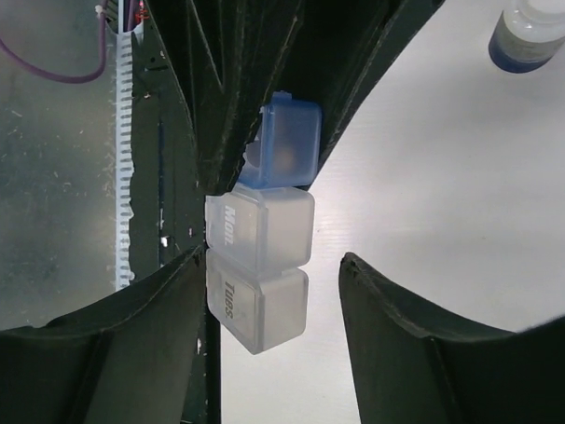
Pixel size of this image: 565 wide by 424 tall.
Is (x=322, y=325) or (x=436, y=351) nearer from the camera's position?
(x=436, y=351)

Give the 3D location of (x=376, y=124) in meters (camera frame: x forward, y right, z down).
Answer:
(0.347, 0.089, -0.083)

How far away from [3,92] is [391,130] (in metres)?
0.557

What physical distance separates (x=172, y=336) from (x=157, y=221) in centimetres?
34.8

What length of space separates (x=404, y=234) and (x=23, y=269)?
0.509 m

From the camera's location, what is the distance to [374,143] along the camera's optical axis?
1.139 ft

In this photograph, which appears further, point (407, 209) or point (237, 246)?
point (407, 209)

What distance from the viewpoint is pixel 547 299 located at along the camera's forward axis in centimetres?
29.6

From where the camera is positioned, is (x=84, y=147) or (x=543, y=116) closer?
(x=543, y=116)

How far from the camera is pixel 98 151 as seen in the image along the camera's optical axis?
0.462m

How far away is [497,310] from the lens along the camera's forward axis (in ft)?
1.012

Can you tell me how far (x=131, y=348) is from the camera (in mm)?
74

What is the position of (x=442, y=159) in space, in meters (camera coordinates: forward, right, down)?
(0.326, 0.143, -0.047)

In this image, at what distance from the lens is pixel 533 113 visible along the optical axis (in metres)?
0.303

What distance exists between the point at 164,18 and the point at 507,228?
0.308 meters

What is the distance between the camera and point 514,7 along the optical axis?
9.64 inches

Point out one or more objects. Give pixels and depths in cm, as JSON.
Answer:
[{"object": "pill organizer strip", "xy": [257, 262], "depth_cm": 11.3}]

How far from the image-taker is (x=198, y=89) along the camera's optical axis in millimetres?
115
